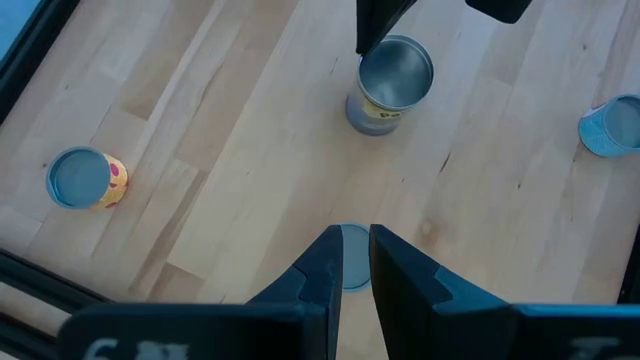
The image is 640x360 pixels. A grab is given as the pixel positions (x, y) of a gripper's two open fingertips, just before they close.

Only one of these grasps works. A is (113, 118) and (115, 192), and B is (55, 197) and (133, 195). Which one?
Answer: B

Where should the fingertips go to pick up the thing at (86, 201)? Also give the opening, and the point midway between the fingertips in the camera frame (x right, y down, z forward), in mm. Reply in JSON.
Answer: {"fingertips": [[84, 220], [108, 144]], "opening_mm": 86, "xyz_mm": [-248, -2, 352]}

